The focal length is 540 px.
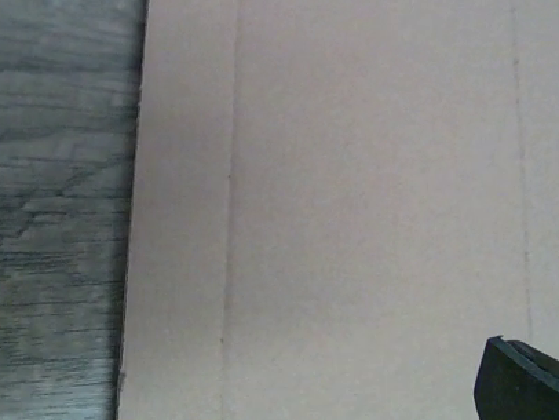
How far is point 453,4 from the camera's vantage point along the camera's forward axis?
0.734ft

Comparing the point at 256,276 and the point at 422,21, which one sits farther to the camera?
the point at 422,21

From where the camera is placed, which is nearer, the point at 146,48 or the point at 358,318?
the point at 146,48

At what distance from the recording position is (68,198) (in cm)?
13.5

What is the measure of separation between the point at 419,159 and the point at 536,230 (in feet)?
0.23

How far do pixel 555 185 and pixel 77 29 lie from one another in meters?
0.21

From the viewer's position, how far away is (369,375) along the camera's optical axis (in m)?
0.18

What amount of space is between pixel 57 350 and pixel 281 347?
0.213 ft

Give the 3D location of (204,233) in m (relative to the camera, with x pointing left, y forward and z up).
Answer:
(0.022, 0.155, -0.007)

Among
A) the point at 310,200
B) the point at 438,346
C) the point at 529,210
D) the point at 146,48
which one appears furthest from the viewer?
the point at 529,210

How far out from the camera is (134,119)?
0.15m

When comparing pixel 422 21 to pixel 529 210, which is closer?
pixel 422 21

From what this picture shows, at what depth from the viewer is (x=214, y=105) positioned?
0.16 meters

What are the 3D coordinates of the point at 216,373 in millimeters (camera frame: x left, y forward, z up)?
(18, 153, -46)

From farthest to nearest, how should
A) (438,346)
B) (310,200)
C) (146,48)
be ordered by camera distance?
(438,346)
(310,200)
(146,48)

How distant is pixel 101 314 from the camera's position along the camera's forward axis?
137mm

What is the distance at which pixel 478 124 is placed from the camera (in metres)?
0.22

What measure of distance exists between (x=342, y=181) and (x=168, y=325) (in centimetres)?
7.5

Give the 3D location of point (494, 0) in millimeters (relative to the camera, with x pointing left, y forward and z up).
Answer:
(-93, 238, 91)

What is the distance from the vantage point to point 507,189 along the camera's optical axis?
0.23 meters

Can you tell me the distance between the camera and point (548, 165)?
24.4cm

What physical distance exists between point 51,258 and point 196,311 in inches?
1.66

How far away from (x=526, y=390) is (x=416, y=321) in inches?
4.30
